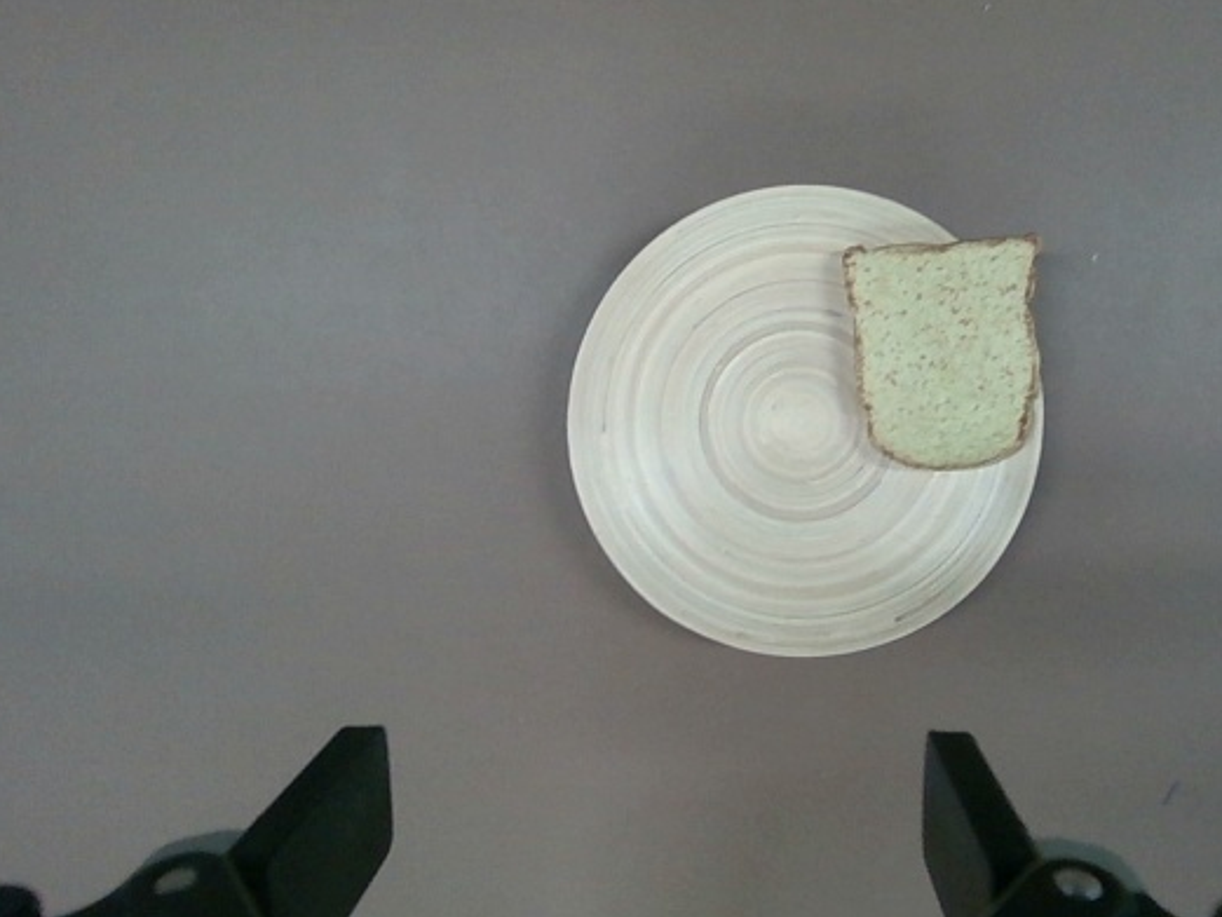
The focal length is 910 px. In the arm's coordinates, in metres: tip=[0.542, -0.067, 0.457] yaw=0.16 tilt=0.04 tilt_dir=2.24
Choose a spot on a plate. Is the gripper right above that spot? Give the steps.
Plate: at (740, 496)
Spot straight below the gripper: (712, 500)
Offset right in the picture ≈ 0.018 m
Offset up in the picture ≈ 0.001 m
Picture right, in the arm's axes = (cos(yaw), sin(yaw)) = (cos(0.16), sin(0.16)) = (0.987, 0.159)
Picture up, in the arm's axes = (-sin(yaw), cos(yaw)) = (-0.159, 0.987)
Move = offset right × picture right + offset up × picture up = 0.018 × (0.987, 0.159) + 0.001 × (-0.159, 0.987) = (0.018, 0.004) m
Goal = tip + move = (0.542, -0.067) + (0.018, 0.004) = (0.560, -0.063) m
Distance to move = √(0.018² + 0.004²) = 0.018 m
Lined up (within 0.02 m)? 0.018 < 0.02, so yes
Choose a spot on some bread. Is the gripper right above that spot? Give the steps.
Bread: at (948, 350)
Spot straight below the gripper: (712, 500)
Offset right in the picture ≈ 0.150 m
Offset up in the picture ≈ 0.094 m
Picture right, in the arm's axes = (cos(yaw), sin(yaw)) = (cos(0.16), sin(0.16)) = (0.987, 0.159)
Picture up, in the arm's axes = (-sin(yaw), cos(yaw)) = (-0.159, 0.987)
Move = offset right × picture right + offset up × picture up = 0.150 × (0.987, 0.159) + 0.094 × (-0.159, 0.987) = (0.133, 0.117) m
Goal = tip + move = (0.542, -0.067) + (0.133, 0.117) = (0.675, 0.050) m
Distance to move = √(0.133² + 0.117²) = 0.177 m
Lined up (within 0.02 m)? 0.177 ≥ 0.02, so no
